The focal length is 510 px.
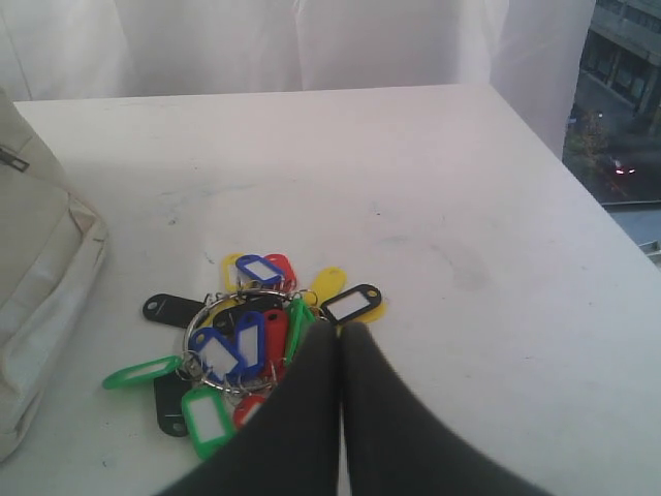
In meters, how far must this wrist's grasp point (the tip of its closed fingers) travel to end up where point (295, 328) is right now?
0.22

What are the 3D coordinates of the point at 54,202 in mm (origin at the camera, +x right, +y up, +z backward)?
(-212, 19, -396)

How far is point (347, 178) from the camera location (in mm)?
518

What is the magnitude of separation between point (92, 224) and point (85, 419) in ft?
0.52

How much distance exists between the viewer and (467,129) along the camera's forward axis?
1.994 ft

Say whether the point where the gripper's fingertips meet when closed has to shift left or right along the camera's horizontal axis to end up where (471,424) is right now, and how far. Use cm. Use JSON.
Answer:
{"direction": "right", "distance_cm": 7.7}

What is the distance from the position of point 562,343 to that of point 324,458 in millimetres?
307

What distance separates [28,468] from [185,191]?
28.4cm

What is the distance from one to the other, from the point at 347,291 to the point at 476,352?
3.84 inches

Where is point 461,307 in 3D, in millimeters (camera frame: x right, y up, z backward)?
(93, -58, -361)

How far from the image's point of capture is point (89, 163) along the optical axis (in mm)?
559

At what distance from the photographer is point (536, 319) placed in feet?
1.15

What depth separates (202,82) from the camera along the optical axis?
77.3cm

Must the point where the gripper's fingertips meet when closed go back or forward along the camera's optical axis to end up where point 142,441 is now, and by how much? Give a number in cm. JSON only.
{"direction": "forward", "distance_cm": 16.4}

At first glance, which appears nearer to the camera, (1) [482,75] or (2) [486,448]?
(2) [486,448]

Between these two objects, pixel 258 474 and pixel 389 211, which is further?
pixel 389 211

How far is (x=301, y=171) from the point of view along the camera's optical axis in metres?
0.53

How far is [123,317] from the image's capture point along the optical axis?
0.36 metres

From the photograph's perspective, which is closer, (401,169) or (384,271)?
(384,271)

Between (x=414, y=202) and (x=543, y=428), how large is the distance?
240 millimetres

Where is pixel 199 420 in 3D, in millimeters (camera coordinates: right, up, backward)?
(-73, -110, -289)

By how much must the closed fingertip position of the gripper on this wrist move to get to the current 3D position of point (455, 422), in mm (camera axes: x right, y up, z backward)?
(69, -76, -167)

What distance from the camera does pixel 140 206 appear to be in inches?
19.05

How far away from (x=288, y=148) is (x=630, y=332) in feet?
1.24

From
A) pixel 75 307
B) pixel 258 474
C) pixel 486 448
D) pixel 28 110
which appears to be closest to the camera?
pixel 258 474

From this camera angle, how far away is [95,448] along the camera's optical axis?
0.924 feet

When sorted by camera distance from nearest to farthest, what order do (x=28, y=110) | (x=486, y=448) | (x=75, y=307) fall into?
1. (x=486, y=448)
2. (x=75, y=307)
3. (x=28, y=110)
